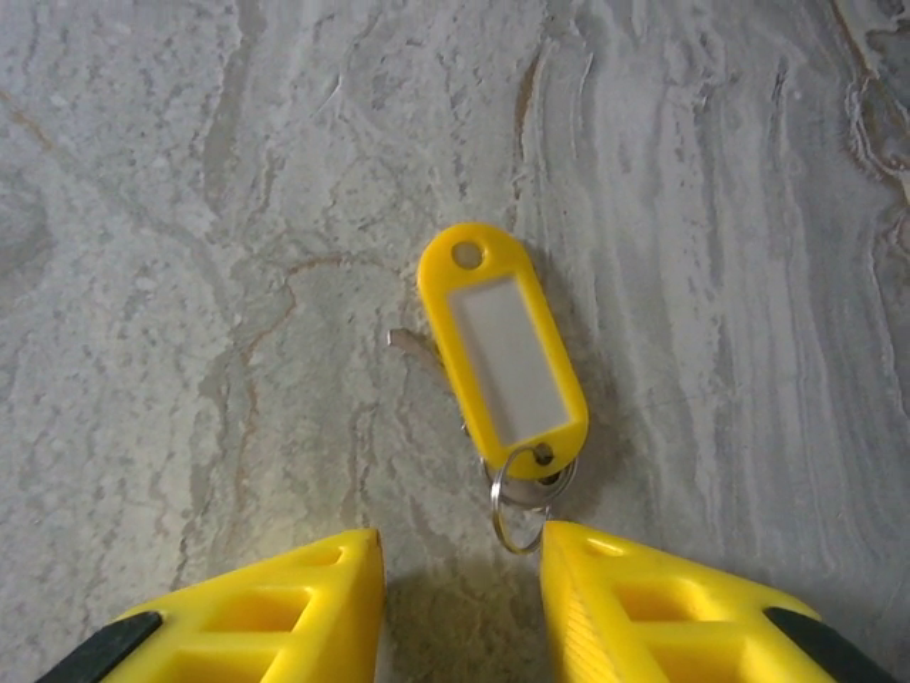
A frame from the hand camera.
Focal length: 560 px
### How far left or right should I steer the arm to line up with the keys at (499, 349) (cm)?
Right 0.7 centimeters

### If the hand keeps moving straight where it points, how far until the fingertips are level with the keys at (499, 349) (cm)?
2.2 centimeters

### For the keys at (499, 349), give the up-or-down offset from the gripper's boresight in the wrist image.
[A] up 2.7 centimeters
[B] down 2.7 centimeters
[A]

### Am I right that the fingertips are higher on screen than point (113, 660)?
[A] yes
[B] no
[A]

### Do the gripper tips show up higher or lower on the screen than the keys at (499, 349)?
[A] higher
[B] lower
[B]

